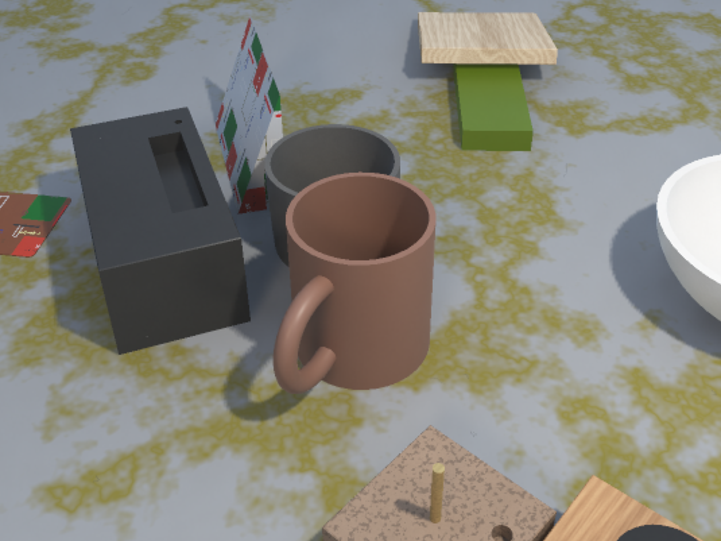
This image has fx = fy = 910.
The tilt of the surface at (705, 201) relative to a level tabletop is 60°.
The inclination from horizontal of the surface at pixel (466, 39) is 12°.
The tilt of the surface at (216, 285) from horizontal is 90°.
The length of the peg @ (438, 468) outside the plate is 3 cm.
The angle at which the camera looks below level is 41°.
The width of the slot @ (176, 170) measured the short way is 2 cm.
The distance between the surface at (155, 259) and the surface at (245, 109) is 15 cm.
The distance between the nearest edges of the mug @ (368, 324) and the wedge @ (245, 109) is 8 cm.
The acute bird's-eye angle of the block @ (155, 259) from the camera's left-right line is 70°.
